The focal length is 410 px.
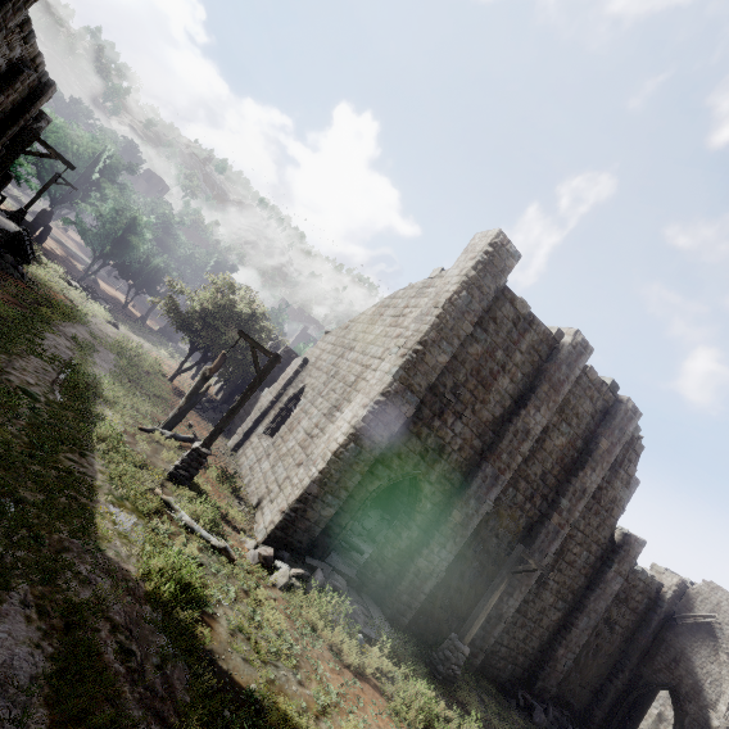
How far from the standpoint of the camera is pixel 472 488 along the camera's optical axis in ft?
46.9

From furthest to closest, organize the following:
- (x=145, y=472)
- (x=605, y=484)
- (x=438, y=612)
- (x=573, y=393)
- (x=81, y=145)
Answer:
(x=81, y=145) → (x=605, y=484) → (x=573, y=393) → (x=438, y=612) → (x=145, y=472)

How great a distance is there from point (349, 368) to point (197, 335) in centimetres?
1388

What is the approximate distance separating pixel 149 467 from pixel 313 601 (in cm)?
579

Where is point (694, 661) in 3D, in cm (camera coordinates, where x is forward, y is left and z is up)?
(1885, -1576, -1416)

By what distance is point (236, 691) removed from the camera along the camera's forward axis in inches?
248

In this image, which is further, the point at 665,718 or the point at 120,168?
the point at 120,168

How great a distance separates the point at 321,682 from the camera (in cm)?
788

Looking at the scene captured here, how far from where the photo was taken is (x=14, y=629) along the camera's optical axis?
16.0 feet

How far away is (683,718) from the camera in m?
18.2

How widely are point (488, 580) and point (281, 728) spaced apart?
1170 cm

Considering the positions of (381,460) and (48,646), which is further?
(381,460)

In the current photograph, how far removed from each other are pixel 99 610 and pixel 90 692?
4.54 ft

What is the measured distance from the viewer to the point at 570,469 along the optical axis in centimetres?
1648

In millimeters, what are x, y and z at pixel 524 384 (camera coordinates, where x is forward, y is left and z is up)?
(14989, -5928, -750)

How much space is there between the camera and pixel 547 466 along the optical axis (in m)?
16.0

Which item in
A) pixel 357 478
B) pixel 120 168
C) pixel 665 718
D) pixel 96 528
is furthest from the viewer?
pixel 120 168

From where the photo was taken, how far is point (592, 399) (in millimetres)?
16354

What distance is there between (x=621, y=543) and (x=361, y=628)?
45.9ft

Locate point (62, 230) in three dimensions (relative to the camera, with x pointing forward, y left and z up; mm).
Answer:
(65792, 46981, 20828)

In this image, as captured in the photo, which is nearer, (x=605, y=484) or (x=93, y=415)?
(x=93, y=415)

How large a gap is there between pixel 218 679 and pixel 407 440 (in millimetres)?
8487

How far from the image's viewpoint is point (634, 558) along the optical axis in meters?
18.3
